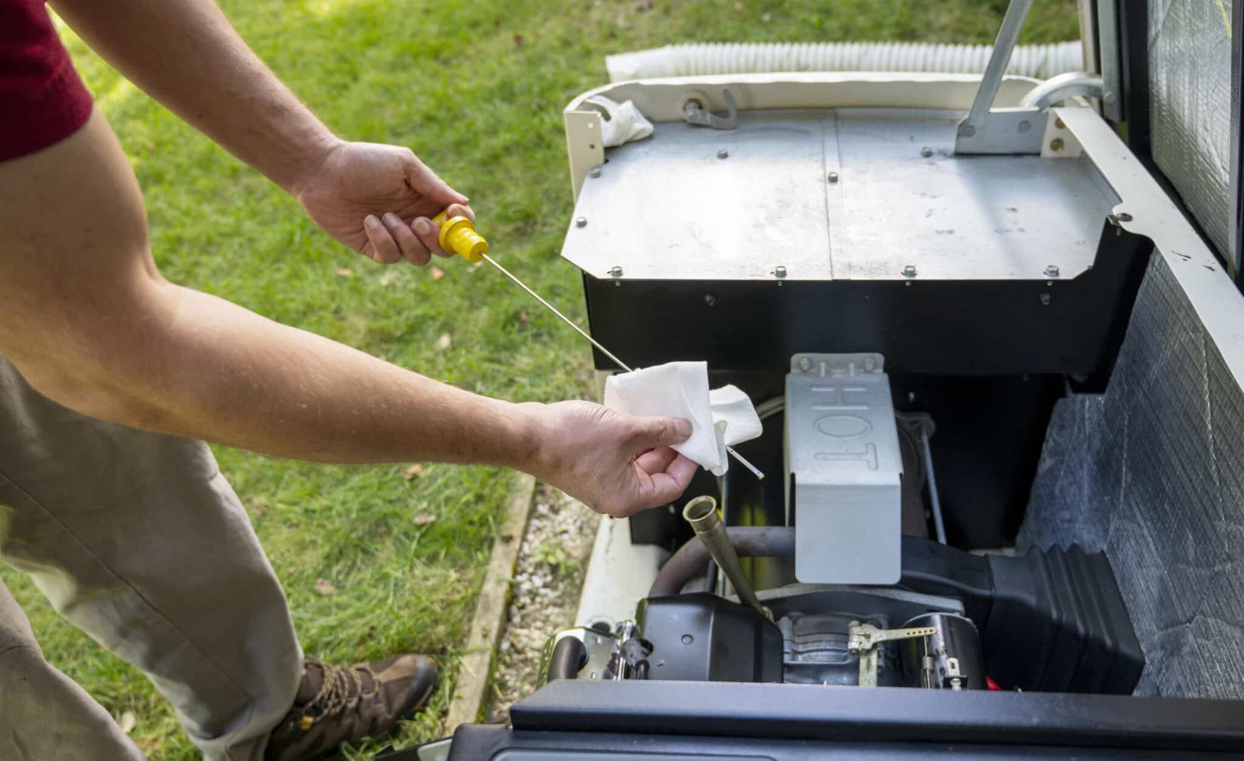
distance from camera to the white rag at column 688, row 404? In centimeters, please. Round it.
100 centimetres
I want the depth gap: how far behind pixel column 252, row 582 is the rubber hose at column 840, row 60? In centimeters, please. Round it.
35 centimetres
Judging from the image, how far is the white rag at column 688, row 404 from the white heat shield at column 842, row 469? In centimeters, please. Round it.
15 centimetres
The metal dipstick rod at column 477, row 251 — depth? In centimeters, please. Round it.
106 centimetres
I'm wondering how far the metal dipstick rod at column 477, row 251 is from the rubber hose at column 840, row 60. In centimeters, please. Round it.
72 centimetres
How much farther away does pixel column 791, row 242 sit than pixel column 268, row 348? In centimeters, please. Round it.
31 centimetres
